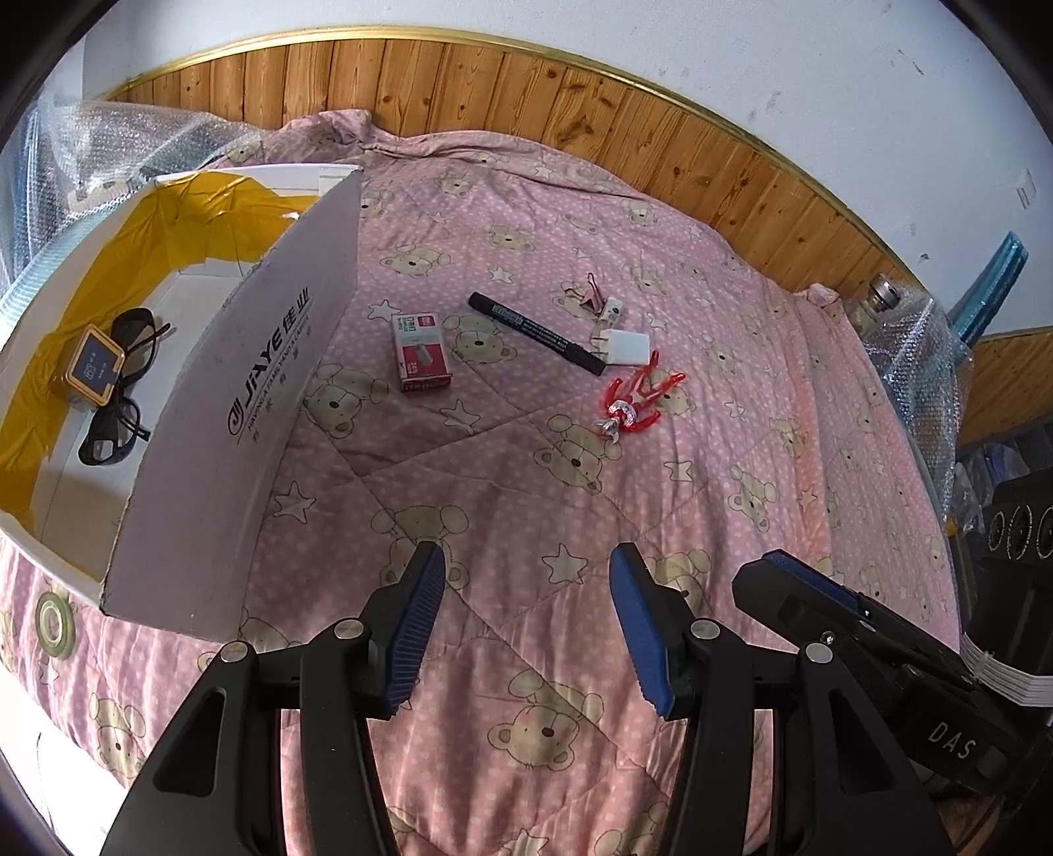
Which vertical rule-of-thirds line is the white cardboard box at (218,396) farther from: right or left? right
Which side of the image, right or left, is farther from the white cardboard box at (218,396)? right
